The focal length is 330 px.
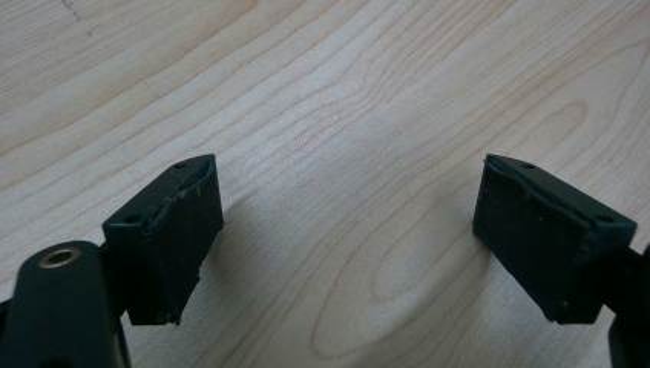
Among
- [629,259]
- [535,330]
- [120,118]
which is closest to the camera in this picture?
[629,259]

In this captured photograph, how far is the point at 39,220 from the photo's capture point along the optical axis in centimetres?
10.1

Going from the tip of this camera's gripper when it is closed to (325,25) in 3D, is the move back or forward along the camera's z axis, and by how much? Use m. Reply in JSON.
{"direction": "forward", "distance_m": 0.024}

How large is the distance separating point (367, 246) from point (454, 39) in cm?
9.3

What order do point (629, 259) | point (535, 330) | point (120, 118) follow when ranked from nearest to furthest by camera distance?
point (629, 259) → point (535, 330) → point (120, 118)

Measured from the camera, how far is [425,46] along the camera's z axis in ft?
0.430

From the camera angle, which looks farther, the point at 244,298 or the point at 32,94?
the point at 32,94

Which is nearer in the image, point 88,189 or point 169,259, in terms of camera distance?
point 169,259

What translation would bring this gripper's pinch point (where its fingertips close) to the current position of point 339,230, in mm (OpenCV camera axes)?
(-6, 12, -12)

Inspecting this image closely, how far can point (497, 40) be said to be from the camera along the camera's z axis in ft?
0.435

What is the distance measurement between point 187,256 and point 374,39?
10.8 centimetres

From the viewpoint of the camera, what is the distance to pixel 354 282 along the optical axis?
3.69 inches

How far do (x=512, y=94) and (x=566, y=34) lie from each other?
4.2 cm

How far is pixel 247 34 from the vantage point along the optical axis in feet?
0.438

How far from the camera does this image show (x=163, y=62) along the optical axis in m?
0.127

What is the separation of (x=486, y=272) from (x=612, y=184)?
0.054m

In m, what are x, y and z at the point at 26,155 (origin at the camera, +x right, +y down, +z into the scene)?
(-0.099, -0.010, 0.110)

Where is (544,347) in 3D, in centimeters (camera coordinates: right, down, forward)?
(5.8, 4.3, 8.7)

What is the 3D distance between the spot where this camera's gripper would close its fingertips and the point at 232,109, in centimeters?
5.2

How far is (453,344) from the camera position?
0.287ft

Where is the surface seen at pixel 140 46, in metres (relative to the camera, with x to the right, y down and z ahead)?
(-0.073, -0.054, 0.130)

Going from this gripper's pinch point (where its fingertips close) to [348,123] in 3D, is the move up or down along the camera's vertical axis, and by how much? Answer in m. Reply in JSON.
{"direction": "up", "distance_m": 0.023}

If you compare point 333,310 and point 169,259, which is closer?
point 169,259

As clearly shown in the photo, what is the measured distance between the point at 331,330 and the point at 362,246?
0.025 m

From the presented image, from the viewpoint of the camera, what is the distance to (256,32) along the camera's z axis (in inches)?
5.26

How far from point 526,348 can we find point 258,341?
0.232 ft

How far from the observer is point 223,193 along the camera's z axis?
4.14 inches
